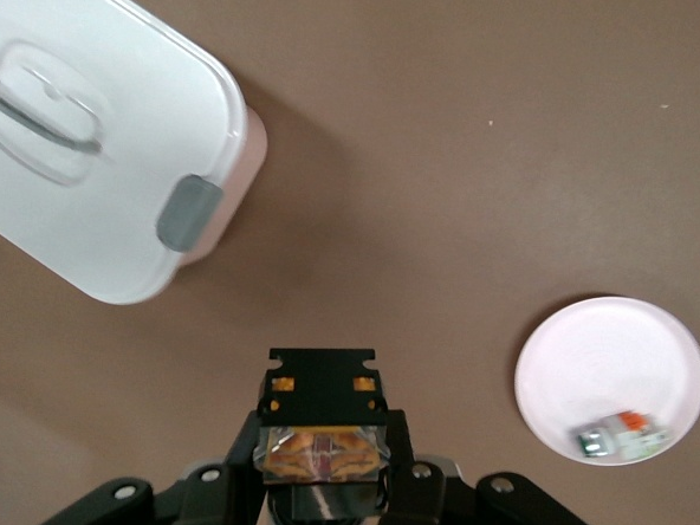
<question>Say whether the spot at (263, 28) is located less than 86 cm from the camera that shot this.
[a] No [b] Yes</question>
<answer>[b]</answer>
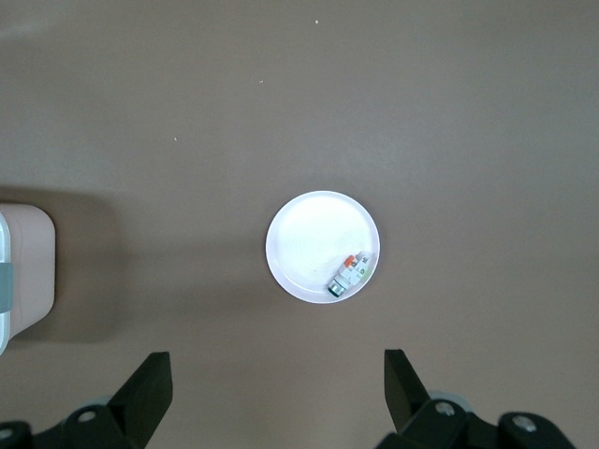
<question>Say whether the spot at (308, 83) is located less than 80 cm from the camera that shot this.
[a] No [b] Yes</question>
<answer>[b]</answer>
